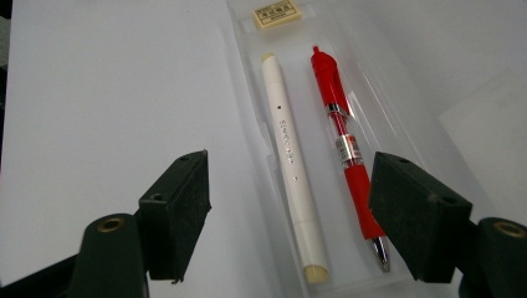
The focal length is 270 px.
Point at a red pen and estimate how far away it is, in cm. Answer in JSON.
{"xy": [322, 61], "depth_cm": 18.0}
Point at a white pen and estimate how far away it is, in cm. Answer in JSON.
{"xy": [308, 235], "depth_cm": 13.2}
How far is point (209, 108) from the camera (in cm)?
18.8
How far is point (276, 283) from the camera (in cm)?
13.7
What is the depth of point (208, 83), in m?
0.198
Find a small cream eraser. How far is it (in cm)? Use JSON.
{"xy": [290, 15], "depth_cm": 20.0}
